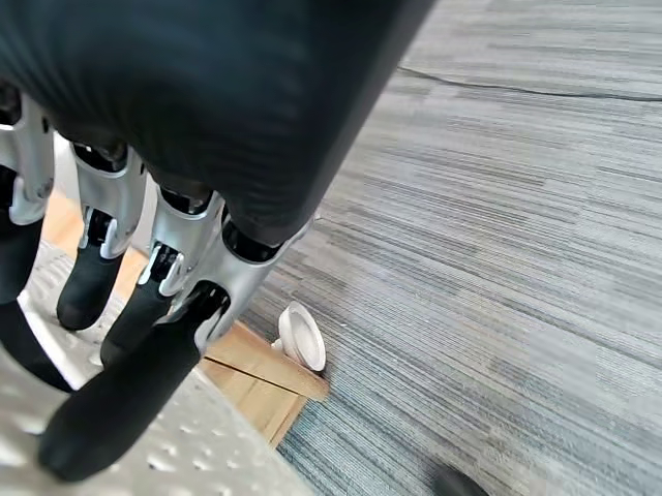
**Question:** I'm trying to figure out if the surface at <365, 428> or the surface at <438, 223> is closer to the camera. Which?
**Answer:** The surface at <365, 428>

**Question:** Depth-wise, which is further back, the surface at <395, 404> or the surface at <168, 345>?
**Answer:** The surface at <395, 404>

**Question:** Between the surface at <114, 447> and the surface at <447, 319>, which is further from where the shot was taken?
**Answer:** The surface at <447, 319>

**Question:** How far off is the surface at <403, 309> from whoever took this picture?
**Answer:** 689 mm

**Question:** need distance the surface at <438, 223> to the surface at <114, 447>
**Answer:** 787 mm

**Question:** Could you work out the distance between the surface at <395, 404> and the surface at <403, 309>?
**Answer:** 187 mm

